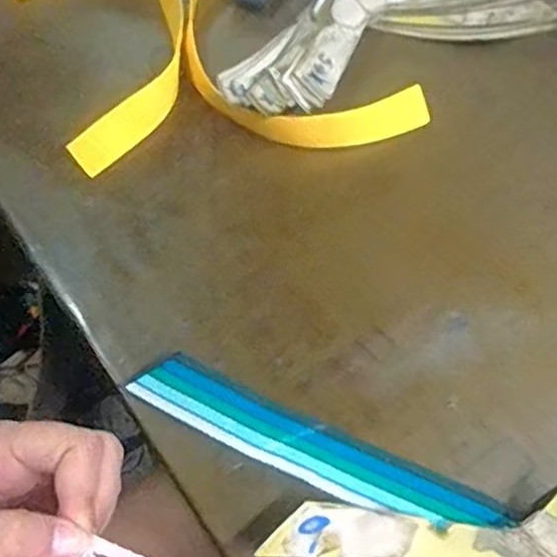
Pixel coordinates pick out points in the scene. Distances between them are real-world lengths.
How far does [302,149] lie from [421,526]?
23.1 cm

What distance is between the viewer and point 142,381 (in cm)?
34.5

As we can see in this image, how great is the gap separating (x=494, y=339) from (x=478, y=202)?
0.092m

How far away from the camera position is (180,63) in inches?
17.12

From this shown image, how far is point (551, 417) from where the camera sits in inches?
14.23

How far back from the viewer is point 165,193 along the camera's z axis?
1.348ft

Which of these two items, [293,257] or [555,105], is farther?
[555,105]

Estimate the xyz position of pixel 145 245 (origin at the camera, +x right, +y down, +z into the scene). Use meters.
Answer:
(-0.081, -0.020, 0.395)

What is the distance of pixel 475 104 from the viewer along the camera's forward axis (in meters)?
0.455

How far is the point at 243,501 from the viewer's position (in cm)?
32.9

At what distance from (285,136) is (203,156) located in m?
0.054

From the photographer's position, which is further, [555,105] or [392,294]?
[555,105]

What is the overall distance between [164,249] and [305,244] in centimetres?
8.5

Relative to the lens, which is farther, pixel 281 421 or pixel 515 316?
pixel 515 316

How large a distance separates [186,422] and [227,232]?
120 mm

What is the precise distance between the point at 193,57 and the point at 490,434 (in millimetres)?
288

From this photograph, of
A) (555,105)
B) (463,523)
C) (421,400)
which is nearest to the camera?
(463,523)

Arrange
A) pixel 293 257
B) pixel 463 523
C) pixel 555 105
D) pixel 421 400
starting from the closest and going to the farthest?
pixel 463 523 → pixel 421 400 → pixel 293 257 → pixel 555 105

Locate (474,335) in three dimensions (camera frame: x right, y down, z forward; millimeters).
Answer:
(107, 32, 378)

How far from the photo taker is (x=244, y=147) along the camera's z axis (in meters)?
0.429

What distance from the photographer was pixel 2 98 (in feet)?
1.485

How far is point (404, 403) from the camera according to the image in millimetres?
358

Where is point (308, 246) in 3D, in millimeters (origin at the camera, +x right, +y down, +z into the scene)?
(17, -19, 399)
